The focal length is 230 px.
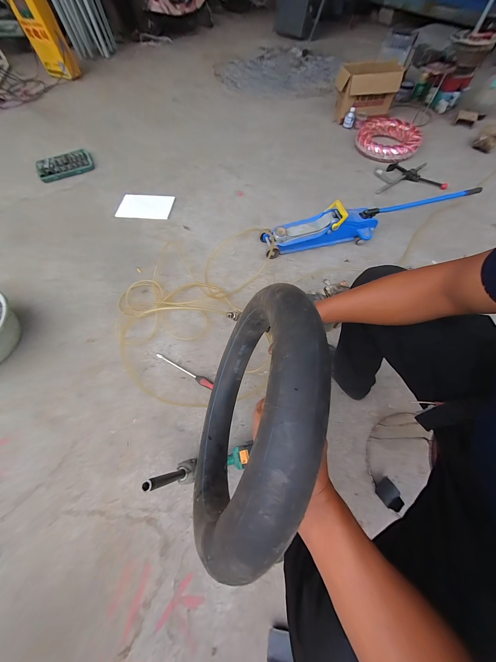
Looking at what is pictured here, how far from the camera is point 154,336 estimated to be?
3.009 feet

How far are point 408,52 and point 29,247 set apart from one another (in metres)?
2.829

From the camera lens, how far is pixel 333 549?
0.238 m

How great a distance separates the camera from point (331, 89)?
1797mm

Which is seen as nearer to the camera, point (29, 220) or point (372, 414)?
point (372, 414)

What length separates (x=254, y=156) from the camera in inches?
58.27

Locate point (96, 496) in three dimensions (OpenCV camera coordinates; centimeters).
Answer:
(-45.4, 49.5, 68.7)

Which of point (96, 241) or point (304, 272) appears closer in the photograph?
point (304, 272)

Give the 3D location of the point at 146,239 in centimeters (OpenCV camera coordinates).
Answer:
(-53.4, -48.1, 120.1)

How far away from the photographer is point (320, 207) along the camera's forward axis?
1.262 meters

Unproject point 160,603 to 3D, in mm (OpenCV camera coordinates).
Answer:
(-221, 692, 581)

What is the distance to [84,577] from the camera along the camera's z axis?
0.600 meters

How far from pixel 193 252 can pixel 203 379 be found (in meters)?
0.635

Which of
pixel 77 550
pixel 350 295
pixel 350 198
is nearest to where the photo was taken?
pixel 350 295

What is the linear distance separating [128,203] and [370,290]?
1365 millimetres

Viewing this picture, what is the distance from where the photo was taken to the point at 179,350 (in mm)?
884

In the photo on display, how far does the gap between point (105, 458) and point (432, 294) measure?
0.960 metres

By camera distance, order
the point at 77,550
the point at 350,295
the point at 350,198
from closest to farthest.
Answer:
the point at 350,295, the point at 77,550, the point at 350,198

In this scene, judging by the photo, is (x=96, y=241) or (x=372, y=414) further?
(x=96, y=241)

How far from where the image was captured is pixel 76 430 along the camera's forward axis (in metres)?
0.770

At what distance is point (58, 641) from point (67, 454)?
1.365 feet

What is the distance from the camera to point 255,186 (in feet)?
4.444

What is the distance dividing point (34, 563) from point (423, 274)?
1.140 meters
